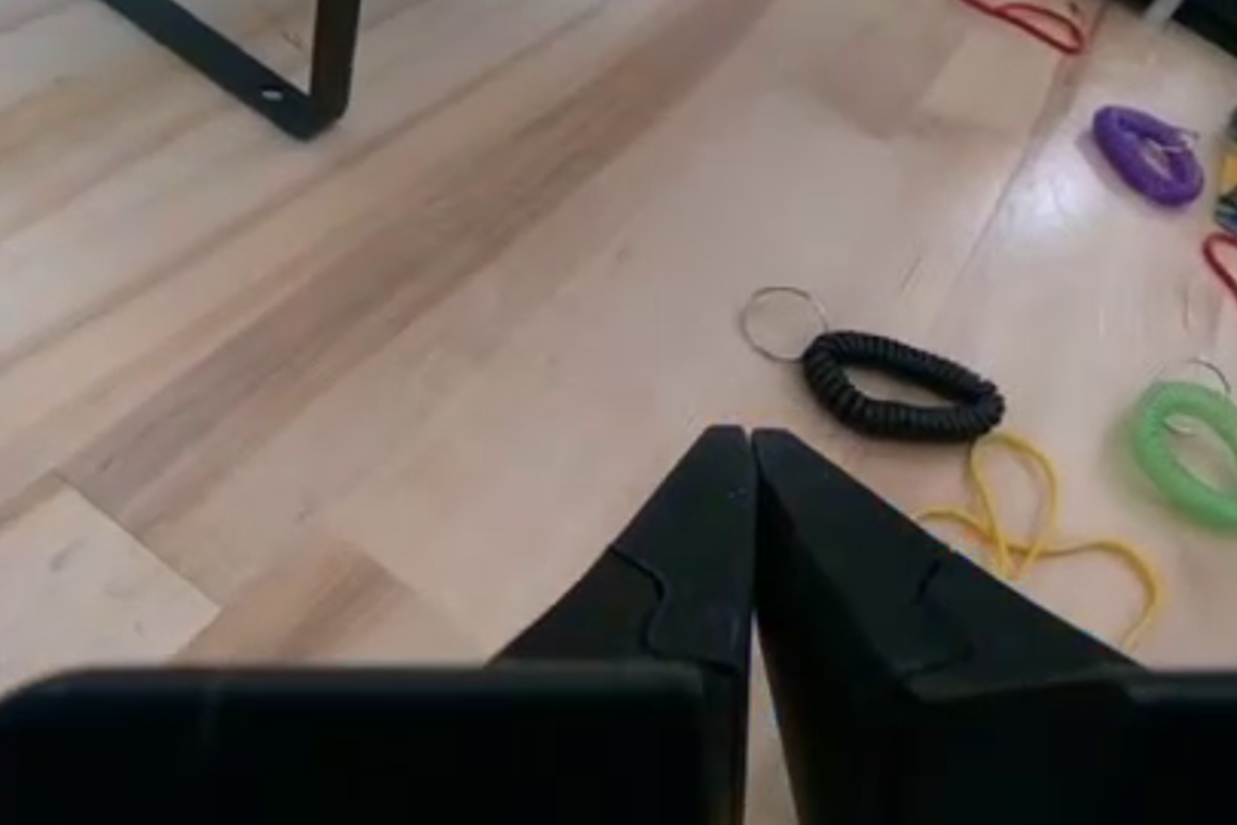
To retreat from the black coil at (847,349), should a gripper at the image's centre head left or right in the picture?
left
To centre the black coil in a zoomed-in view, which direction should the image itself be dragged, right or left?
left
